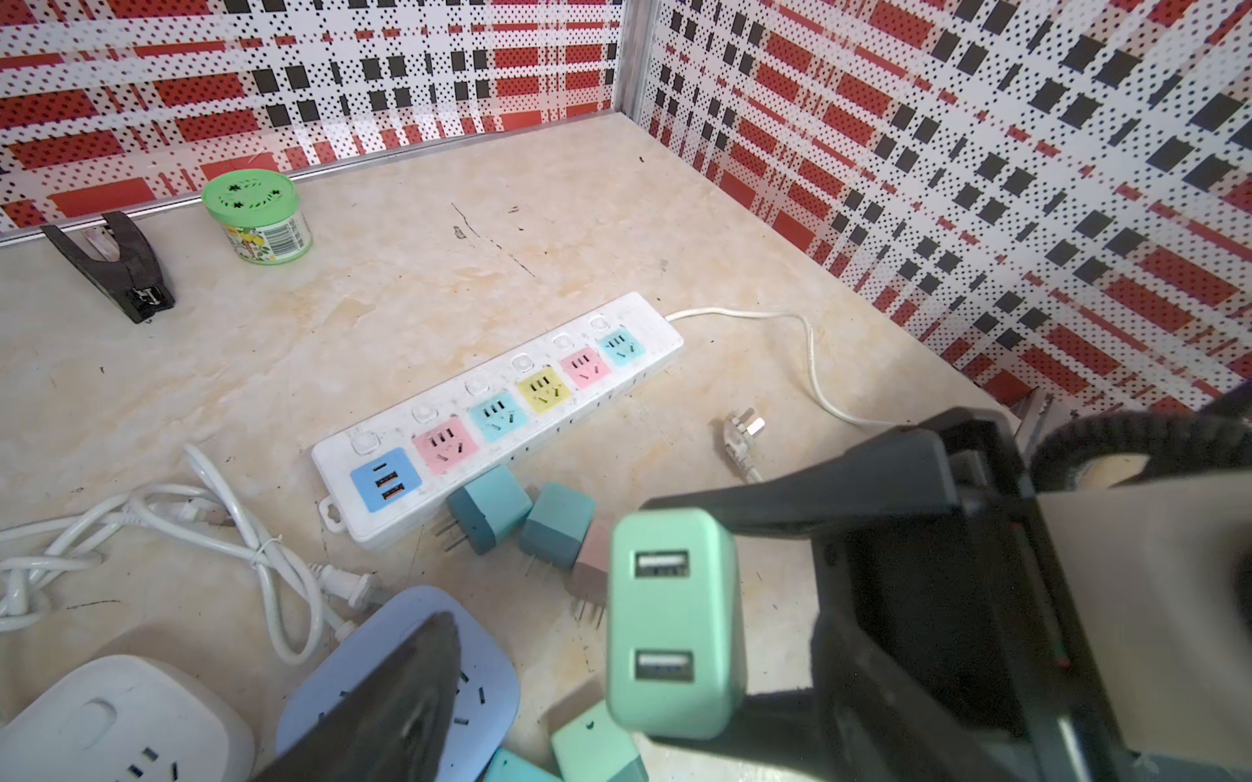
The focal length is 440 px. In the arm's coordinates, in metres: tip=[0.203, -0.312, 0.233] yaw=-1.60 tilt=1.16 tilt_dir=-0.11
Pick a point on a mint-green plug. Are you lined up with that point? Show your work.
Mint-green plug: pixel (670, 623)
Where the gripper would land if lowered vertically: (632, 640)
Offset right in the image ≈ 0.006 m
Offset up in the image ≈ 0.001 m
Image right, in the arm's axes = (cos(yaw), sin(yaw)) = (cos(-1.60), sin(-1.60)) = (-0.029, -1.000)
Image up, in the arm's axes = (-sin(yaw), cos(yaw)) = (1.000, -0.029)
Move = offset right × image right + offset up × image up = 0.006 × (-0.029, -1.000) + 0.001 × (1.000, -0.029) = (0.001, -0.006) m
Target = tip + move = (0.203, -0.312) + (0.001, -0.006) = (0.204, -0.318) m
Distance to move = √(0.001² + (-0.006)²) = 0.006 m
Lined up (within 0.02 m)? 0.006 < 0.02, so yes
